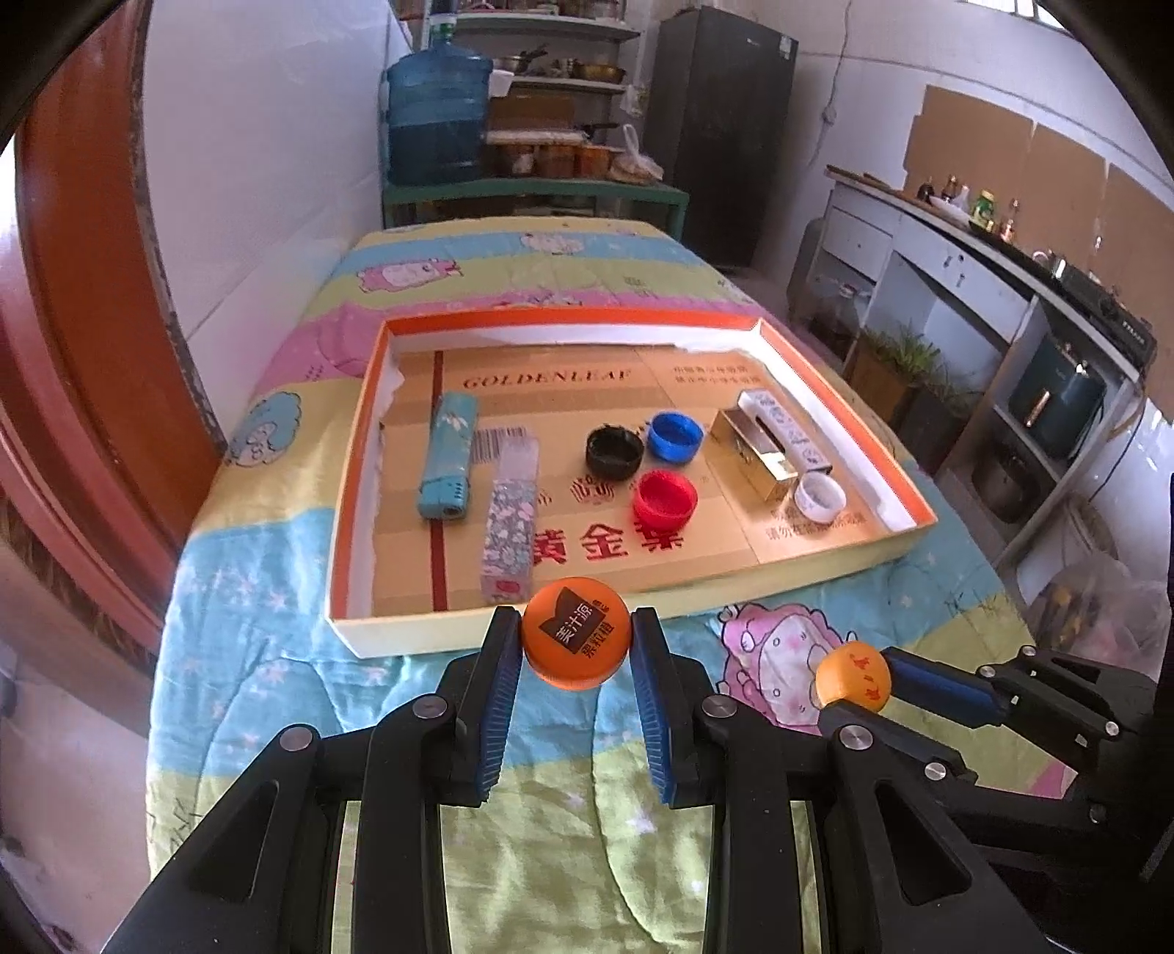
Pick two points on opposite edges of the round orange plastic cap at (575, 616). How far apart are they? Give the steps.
Actual span ≈ 3.0 cm
Edge pixels: (575, 577), (575, 690)
Apparent span = 690 − 577 = 113 px
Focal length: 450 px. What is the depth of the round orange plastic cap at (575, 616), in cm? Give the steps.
Depth = focal length × actual span ÷ apparent span = 450 × 3.0 ÷ 113 = 11.9 cm
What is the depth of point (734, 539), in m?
0.22
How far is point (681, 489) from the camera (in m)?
0.22
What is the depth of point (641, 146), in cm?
180.2
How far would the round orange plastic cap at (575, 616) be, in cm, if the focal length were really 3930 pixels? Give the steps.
Depth = focal length × actual span ÷ apparent span = 3930 × 3.0 ÷ 113 = 104.3 cm
